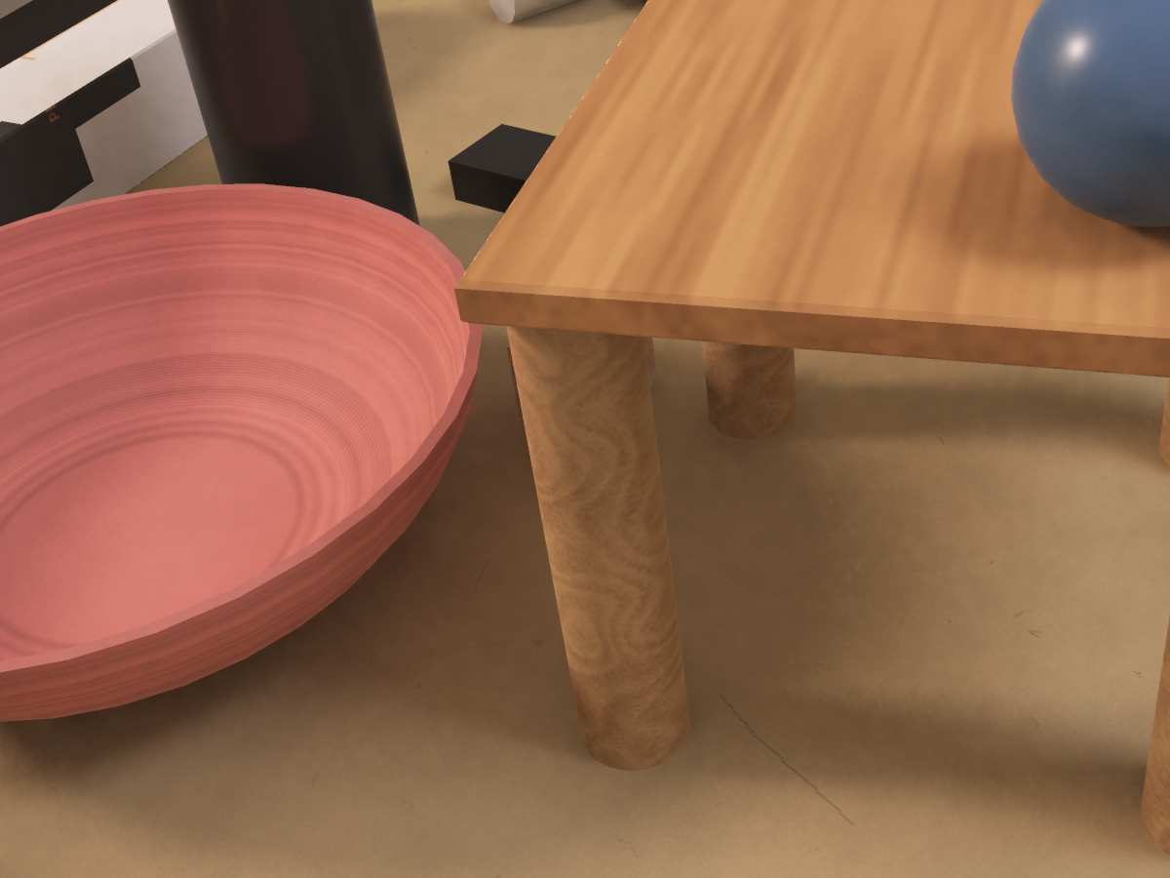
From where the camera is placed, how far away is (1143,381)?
378mm

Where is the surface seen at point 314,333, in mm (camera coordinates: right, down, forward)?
(-71, -28, 407)

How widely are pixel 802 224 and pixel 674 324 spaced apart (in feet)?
0.089

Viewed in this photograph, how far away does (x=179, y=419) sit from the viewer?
1.335 ft

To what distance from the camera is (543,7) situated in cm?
59.7

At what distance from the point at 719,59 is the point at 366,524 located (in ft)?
0.362

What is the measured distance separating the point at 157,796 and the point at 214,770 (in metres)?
0.012

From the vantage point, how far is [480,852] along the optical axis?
0.291m

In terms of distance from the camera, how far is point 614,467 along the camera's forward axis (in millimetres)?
256

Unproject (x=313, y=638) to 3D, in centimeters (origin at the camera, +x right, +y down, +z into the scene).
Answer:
(-6.0, 4.4, 34.2)

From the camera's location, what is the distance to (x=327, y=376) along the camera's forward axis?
40.0cm

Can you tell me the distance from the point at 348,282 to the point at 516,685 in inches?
5.14

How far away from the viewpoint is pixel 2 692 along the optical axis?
0.279 metres

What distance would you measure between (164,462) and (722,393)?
14.3 centimetres

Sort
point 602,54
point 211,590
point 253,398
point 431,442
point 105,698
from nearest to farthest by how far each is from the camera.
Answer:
point 105,698, point 431,442, point 211,590, point 253,398, point 602,54

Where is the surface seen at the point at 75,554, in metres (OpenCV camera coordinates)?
(-0.122, 0.028, 0.369)

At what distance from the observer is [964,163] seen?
0.807 ft

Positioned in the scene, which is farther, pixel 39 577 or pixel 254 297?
pixel 254 297

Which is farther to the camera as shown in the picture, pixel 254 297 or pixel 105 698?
pixel 254 297

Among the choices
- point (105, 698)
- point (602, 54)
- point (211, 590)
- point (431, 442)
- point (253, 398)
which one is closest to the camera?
point (105, 698)

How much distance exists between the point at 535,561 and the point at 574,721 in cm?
5.0

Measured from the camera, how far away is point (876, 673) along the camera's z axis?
314mm

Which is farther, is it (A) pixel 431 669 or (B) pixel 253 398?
(B) pixel 253 398
